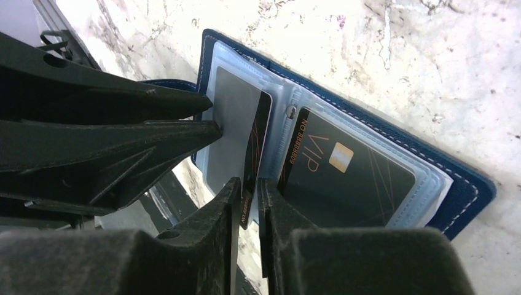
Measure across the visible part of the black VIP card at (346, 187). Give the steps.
Physical span: about 5.2 cm
Edges: (288, 152), (392, 215)
Span in pixels = sqrt((392 - 288)^2 + (215 - 152)^2) = 122 px
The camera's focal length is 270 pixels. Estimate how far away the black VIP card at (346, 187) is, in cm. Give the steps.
Depth = focal length * physical span / span in pixels = 270 * 5.2 / 122 = 11.5 cm
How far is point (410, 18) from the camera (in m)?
0.087
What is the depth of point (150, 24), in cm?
21.2
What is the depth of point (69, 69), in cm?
12.4
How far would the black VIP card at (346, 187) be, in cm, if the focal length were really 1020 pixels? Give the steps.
Depth = focal length * physical span / span in pixels = 1020 * 5.2 / 122 = 43.5 cm
